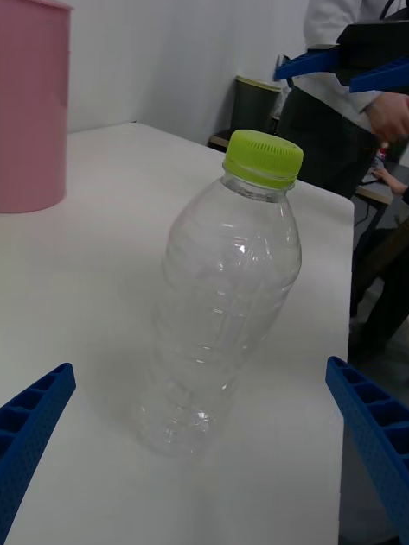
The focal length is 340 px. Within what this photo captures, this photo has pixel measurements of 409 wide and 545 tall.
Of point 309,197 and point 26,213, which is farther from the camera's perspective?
point 309,197

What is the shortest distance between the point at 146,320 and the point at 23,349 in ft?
0.35

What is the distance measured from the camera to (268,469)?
23.4 centimetres

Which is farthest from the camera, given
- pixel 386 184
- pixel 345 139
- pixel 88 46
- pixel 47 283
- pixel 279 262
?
pixel 386 184

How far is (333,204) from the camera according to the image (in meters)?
0.73

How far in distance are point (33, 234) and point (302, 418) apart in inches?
13.51

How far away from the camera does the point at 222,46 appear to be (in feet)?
3.98

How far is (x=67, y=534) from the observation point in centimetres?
18.0

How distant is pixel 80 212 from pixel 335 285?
358mm

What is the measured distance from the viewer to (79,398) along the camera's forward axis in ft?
0.80

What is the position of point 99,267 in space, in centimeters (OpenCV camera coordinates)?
(-11.4, -0.6, 37.1)

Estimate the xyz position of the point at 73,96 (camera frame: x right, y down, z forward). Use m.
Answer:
(-0.261, -0.352, 0.674)

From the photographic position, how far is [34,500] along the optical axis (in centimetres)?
18.9

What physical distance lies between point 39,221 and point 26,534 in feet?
1.09

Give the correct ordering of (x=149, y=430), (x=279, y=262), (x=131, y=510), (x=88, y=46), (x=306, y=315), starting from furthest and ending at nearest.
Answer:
1. (x=88, y=46)
2. (x=306, y=315)
3. (x=149, y=430)
4. (x=131, y=510)
5. (x=279, y=262)

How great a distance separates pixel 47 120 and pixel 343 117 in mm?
764

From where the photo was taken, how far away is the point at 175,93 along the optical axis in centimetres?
104.4

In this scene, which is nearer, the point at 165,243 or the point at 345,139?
the point at 165,243

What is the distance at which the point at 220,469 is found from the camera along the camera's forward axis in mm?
226

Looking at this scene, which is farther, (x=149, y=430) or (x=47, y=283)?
(x=47, y=283)

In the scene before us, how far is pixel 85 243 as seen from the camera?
1.311 feet

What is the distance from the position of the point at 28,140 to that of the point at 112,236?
5.52 inches

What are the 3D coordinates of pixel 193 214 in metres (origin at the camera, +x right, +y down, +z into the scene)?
(-0.005, -0.025, 0.149)
